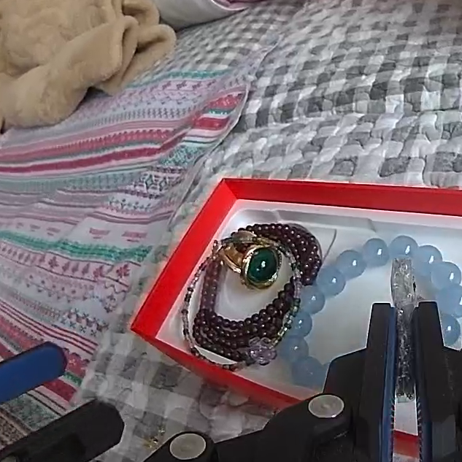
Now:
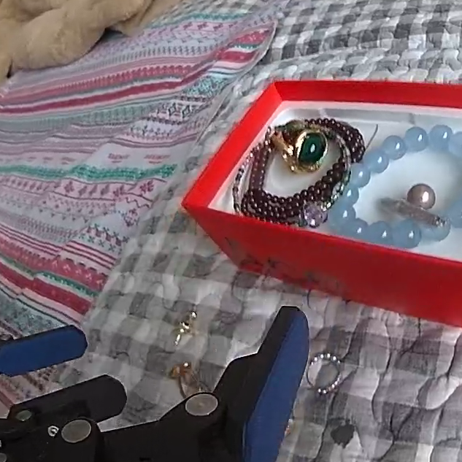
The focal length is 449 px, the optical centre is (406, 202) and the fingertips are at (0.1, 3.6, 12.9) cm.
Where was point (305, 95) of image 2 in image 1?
[259, 195]
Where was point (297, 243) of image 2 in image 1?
[244, 384]
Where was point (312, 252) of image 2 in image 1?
[260, 392]
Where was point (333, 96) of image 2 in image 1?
[287, 197]
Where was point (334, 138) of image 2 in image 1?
[285, 253]
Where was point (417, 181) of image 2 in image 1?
[378, 299]
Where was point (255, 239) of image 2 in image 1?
[207, 370]
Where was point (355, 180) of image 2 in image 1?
[306, 307]
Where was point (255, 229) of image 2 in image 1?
[202, 365]
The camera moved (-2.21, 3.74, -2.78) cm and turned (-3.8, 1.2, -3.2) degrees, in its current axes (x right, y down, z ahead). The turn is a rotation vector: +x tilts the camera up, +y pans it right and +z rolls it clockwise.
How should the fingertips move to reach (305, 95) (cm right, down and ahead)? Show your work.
In image 1: (259, 195)
Lens distortion: small
Without the rotation = (259, 195) rotated by (3.8, -1.2, 3.2) degrees = (249, 156)
Shift in y = 156 - 95 = 61 px
Pixels from centre = 156 - 202 = -46 px
Depth = (focal length * move down - pixels from centre * move ahead) / shift = (449 * 3.74 - (-46) * (-2.78)) / 61 = (1679.26 - 127.88) / 61 = 1551.38 / 61 = 25.4 cm
Right of the camera: about -5.9 cm
Down from the camera: about -6.3 cm
From the fingertips = (right, down, depth) - fingertips = (-5.9, -6.3, 25.4) - (0.1, 3.6, 12.9) = (-6.0, -9.9, 12.5) cm
Between the fingers? no
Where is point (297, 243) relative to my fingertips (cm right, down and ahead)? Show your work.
In image 1: (244, 384)
Lens distortion: too large to triangulate
Depth: about 17.7 cm
Right of the camera = (x - centre x) * depth / focal length = (297 - 406) * 17.7 / 449 = -4.3 cm
Down from the camera = (y - centre y) * depth / focal length = (243 - 202) * 17.7 / 449 = 1.6 cm
From the fingertips = (right, down, depth) - fingertips = (-4.3, 1.6, 17.7) - (0.1, 3.6, 12.9) = (-4.4, -2.0, 4.8) cm
Between the fingers? no
